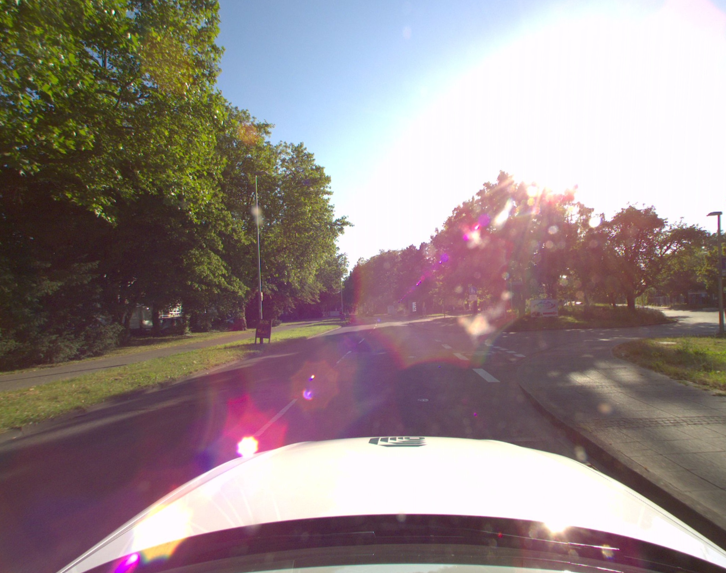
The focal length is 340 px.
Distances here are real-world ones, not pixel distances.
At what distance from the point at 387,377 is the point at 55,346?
12.9 m

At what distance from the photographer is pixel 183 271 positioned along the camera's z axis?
21547 millimetres

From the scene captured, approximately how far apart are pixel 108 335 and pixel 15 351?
395cm

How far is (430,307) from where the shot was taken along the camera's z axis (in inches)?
2514

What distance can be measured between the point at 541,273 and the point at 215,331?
30.6 m

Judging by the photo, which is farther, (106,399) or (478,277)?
(478,277)

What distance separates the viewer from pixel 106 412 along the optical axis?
6.47 meters

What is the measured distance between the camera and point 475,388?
620cm

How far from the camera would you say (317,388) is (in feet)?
22.1

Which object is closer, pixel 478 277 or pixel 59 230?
pixel 59 230

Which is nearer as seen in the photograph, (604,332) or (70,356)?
(70,356)

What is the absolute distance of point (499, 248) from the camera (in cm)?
2830

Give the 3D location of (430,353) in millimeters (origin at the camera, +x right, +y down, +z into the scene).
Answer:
(2367, 2276, 11479)

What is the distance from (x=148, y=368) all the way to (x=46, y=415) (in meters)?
4.90

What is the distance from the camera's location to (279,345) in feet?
55.1

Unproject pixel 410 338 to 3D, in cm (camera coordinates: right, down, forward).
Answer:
(264, 278, 1822)

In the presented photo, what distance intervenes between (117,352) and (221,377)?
11533mm

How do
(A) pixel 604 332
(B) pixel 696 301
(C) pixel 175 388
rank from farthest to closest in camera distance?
(B) pixel 696 301
(A) pixel 604 332
(C) pixel 175 388

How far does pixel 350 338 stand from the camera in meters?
20.5

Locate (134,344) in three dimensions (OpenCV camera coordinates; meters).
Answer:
(-13.84, 3.61, 22.21)

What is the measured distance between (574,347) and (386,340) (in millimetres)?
8801

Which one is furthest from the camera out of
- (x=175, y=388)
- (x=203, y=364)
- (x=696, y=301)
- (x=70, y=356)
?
(x=696, y=301)

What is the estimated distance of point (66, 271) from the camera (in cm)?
1537
